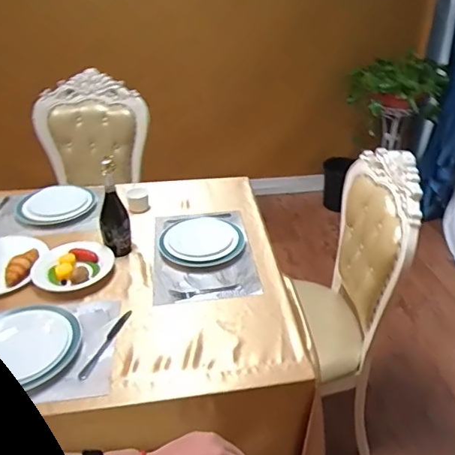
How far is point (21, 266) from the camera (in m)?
1.303
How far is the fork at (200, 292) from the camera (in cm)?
131.0
